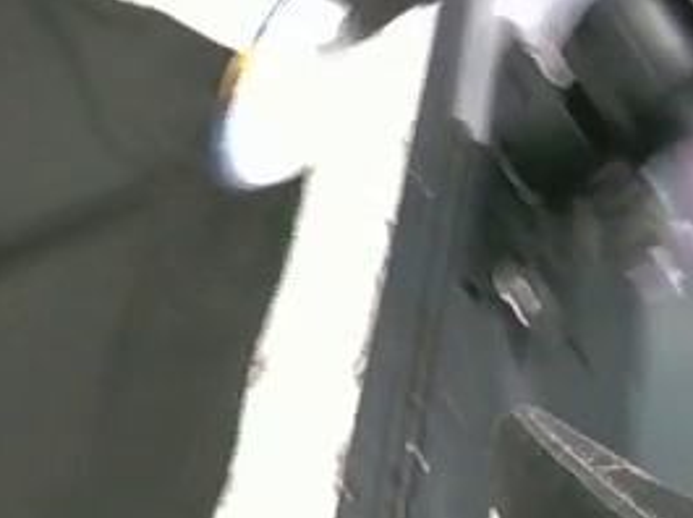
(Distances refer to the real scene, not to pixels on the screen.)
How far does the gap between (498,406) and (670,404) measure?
0.114 m

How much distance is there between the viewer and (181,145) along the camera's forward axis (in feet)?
1.614

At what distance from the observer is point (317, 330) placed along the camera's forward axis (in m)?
0.481

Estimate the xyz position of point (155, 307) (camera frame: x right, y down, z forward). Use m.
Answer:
(-0.084, 0.021, 0.442)

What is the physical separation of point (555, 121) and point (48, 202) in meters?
0.272

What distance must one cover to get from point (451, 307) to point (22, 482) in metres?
0.239

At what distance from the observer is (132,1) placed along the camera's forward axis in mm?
525

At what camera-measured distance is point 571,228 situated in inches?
23.19

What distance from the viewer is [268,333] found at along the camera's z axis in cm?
46.7

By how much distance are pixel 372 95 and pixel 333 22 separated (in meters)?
0.422

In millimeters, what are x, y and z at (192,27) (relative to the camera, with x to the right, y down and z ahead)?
(-81, -120, 533)

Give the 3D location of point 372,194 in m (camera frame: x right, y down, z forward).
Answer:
(0.012, -0.033, 0.540)

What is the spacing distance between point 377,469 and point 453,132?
217 millimetres

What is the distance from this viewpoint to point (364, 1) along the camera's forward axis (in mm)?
156

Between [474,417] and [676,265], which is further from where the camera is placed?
[676,265]

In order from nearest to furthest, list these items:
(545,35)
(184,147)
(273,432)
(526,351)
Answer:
1. (273,432)
2. (184,147)
3. (526,351)
4. (545,35)

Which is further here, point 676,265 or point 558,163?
point 676,265

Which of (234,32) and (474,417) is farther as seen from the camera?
(234,32)

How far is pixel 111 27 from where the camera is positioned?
19.97 inches

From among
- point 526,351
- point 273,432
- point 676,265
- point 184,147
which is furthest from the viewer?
point 676,265

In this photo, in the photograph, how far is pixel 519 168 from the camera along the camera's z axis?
586mm

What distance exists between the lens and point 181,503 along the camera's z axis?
405 millimetres

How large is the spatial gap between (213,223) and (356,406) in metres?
0.108
